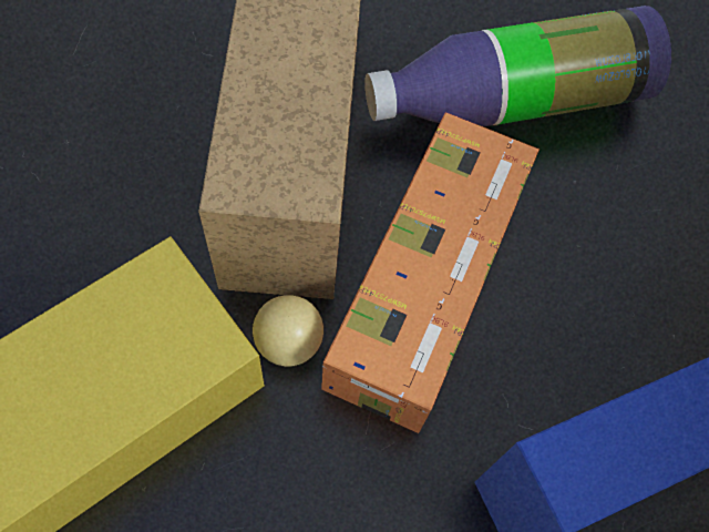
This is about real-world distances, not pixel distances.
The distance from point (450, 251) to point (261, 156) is 11.6 cm.
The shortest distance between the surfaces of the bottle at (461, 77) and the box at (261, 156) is 0.8 cm.
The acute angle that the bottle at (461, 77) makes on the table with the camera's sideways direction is 13°.
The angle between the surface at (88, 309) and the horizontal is 0°.
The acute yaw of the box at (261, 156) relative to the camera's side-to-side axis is 86°.
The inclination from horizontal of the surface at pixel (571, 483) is 0°.
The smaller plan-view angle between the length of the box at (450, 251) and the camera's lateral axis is 66°.
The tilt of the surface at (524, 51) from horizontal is 11°.
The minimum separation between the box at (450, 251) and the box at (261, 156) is 1.7 cm.
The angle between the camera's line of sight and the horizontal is 65°.
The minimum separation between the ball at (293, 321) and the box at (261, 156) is 1.0 cm.
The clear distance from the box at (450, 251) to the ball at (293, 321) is 1.0 cm.
